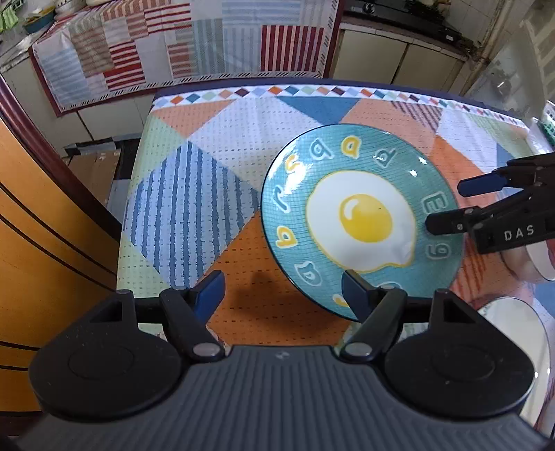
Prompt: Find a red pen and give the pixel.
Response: Not visible

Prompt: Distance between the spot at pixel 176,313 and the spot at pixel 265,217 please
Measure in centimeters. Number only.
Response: 13

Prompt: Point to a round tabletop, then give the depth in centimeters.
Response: Not visible

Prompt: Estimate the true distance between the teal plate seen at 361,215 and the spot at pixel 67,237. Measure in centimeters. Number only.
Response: 40

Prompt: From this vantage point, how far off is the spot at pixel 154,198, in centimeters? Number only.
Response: 24

